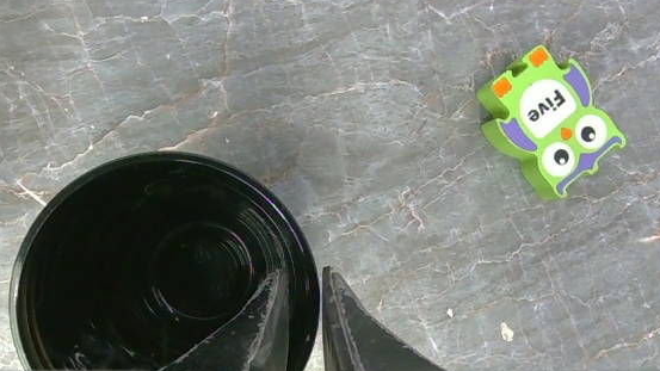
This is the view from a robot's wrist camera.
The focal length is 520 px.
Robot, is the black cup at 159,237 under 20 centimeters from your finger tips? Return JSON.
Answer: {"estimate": true}
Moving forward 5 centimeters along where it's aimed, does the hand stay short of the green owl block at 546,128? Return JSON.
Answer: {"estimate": true}
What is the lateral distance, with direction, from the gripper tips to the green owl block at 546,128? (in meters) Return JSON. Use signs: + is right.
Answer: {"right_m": 0.121}
